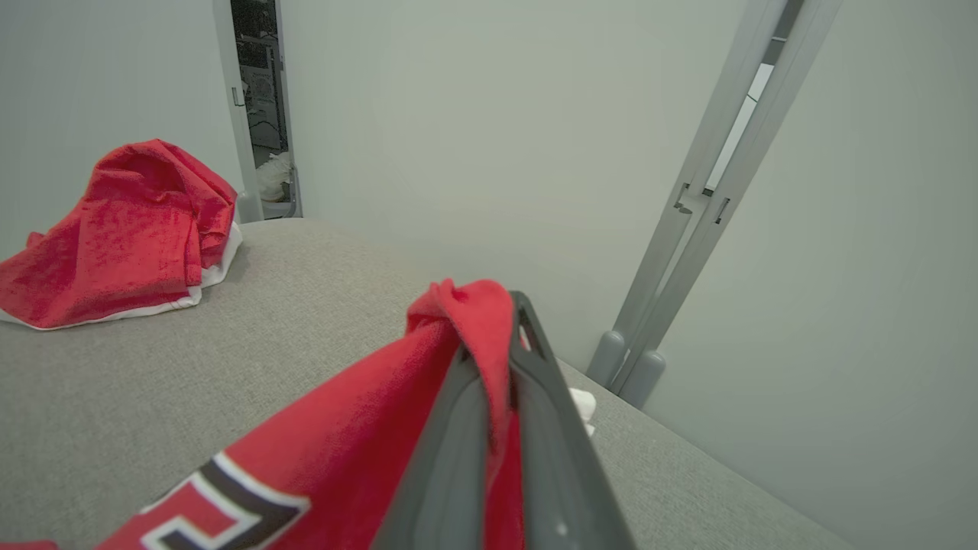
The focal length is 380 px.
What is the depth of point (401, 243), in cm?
87.6
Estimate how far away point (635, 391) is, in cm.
61.9
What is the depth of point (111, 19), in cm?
55.9
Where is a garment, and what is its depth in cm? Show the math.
Location: (144, 241)
Endpoints: (103, 158), (126, 316)
Size in the image = √((126 - 103)² + (316 - 158)²) = 160 px
Real size ≈ 13.7 cm
Depth = focal length × real size / size in the image = 380 × 13.7 / 160 = 32.5 cm
